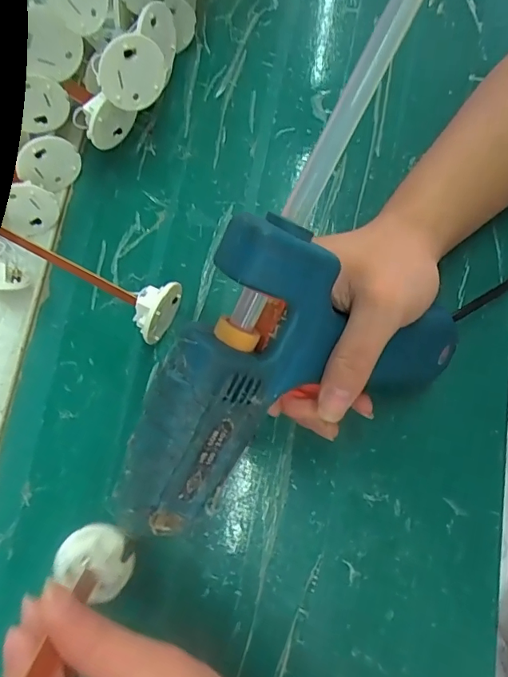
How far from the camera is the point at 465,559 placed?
10.91 inches

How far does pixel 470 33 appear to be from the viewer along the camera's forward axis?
0.356m

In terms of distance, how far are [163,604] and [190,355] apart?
0.157m

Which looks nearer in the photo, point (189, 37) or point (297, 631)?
point (297, 631)

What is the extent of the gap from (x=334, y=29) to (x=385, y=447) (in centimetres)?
29.9

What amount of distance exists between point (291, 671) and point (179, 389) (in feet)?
0.593

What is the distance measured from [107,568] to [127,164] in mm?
251

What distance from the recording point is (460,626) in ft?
0.885

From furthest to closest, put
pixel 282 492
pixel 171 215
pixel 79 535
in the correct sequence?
pixel 171 215 > pixel 282 492 > pixel 79 535

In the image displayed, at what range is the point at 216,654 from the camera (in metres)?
0.260

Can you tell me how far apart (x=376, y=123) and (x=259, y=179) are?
0.092m

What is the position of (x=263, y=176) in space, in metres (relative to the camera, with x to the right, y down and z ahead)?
(0.006, -0.111, 0.328)

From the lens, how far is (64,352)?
0.297 meters

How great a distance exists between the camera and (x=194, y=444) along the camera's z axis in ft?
0.668

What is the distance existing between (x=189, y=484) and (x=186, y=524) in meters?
0.025

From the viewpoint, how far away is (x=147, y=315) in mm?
270

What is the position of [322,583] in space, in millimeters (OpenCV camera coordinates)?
(39, 139, 272)

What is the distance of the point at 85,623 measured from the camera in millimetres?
182

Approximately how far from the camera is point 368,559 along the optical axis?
27.5 centimetres

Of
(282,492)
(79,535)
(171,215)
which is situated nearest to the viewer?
(79,535)

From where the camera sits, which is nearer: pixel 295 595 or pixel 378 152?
pixel 295 595

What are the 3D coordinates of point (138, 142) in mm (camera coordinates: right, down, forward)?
(-80, -136, 332)

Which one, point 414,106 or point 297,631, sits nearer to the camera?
point 297,631
